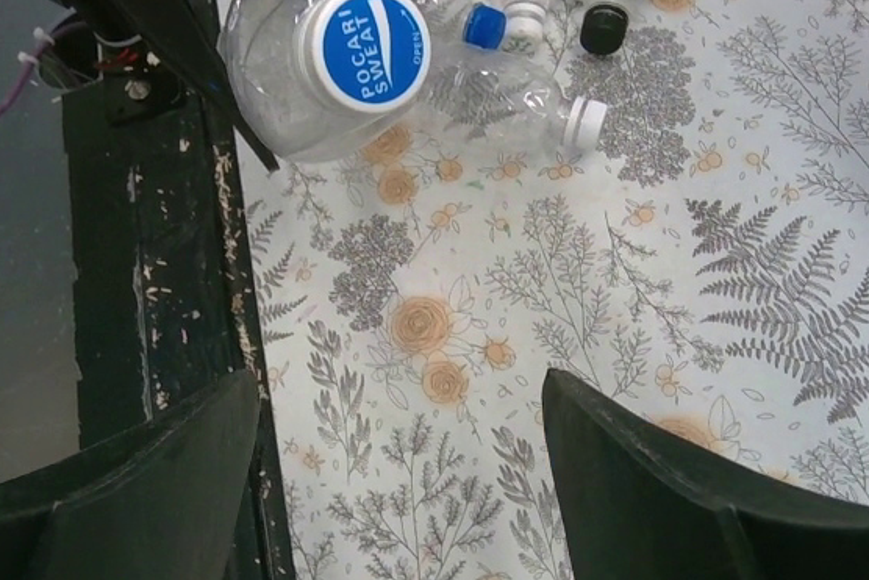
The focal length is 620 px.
Which direction, right or left, would the dark cap near <604, 25> travel in this view if relocated farther from the gripper on the same side? -> right
If this image were rotated 180 degrees, which side of the dark cap near <604, 25> would the gripper be on, right or left? -> right
